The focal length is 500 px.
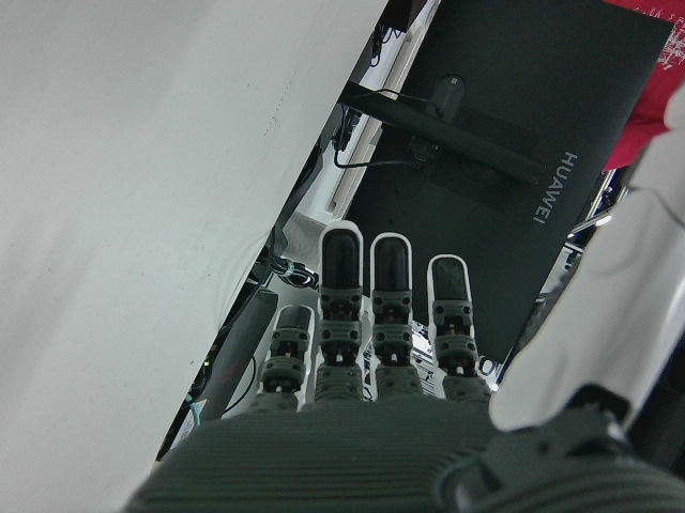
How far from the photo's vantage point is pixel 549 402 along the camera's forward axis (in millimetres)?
72

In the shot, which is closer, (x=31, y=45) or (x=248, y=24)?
(x=31, y=45)

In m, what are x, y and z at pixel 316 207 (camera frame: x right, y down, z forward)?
(-0.053, -0.101, 0.956)

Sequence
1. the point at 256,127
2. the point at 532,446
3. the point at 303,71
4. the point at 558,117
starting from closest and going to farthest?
the point at 532,446, the point at 256,127, the point at 303,71, the point at 558,117

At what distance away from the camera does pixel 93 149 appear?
0.264 m

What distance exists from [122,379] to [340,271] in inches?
11.32

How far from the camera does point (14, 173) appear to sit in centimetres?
22.6

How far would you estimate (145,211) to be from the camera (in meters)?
0.330

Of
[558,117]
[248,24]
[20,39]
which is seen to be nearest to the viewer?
[20,39]

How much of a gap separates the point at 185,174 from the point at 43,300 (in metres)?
0.126

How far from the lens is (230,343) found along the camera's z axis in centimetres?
70.3

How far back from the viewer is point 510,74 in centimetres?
71.2

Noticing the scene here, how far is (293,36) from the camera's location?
0.409 metres

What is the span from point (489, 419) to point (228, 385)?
744 mm

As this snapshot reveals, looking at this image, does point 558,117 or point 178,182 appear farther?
point 558,117

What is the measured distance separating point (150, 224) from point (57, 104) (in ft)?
0.402

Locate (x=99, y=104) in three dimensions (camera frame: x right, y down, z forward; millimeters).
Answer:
(-125, -80, 253)

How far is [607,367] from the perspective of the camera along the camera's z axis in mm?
71

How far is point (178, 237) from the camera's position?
38.4cm

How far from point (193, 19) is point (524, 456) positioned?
0.981 ft

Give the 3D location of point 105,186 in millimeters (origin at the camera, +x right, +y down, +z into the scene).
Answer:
(-137, -43, 285)

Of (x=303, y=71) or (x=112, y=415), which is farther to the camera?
(x=303, y=71)

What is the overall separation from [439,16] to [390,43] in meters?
0.167
